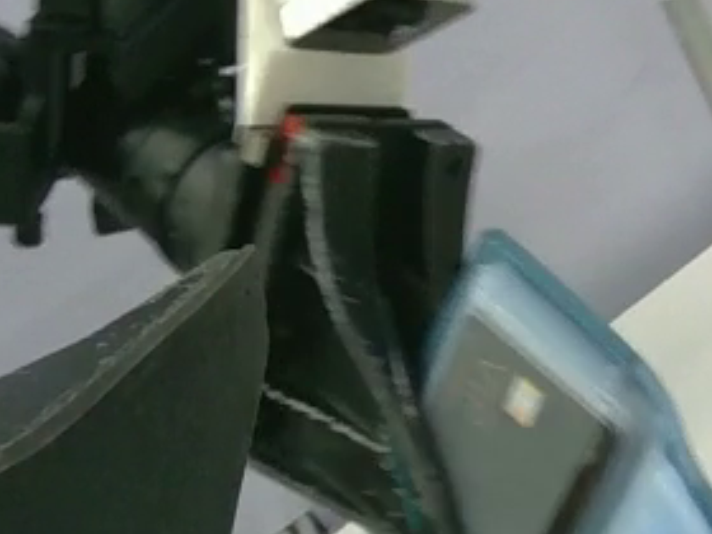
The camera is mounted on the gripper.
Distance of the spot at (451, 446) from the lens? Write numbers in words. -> Thirty centimetres.
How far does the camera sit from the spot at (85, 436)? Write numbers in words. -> Ten centimetres.
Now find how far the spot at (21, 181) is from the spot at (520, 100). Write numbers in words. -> Fifty centimetres.
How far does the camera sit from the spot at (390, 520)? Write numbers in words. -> Thirty-one centimetres.
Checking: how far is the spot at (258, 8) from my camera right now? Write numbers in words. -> Thirty-one centimetres.
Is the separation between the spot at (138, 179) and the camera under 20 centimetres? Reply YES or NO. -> NO.
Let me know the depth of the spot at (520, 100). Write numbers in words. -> Eighty-two centimetres.
